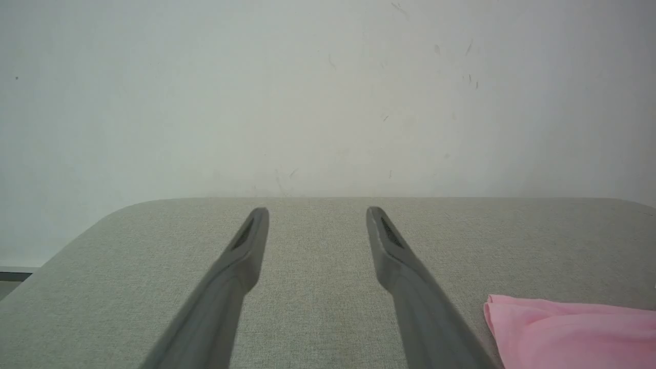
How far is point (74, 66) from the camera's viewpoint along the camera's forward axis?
469 mm

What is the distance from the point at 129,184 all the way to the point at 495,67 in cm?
85.1

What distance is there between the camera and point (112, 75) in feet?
1.580

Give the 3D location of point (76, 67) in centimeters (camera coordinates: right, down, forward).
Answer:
(-49.3, -22.0, 47.1)

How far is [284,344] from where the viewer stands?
0.206 m

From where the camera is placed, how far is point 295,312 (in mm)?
232

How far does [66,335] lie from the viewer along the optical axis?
0.210m

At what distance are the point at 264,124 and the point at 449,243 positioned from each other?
41.4cm

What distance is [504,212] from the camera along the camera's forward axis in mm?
407

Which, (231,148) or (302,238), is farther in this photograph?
(231,148)

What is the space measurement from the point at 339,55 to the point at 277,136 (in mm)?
209

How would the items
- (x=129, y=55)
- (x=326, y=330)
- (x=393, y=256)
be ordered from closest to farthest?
(x=393, y=256), (x=326, y=330), (x=129, y=55)

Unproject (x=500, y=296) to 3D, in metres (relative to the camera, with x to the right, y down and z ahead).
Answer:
(0.170, 0.116, 0.241)

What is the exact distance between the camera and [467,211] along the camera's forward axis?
0.403m

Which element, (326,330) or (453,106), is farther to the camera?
(453,106)

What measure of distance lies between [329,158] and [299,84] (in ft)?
0.567

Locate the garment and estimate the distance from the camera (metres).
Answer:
[564,332], 0.193 metres

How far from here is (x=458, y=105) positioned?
533 millimetres
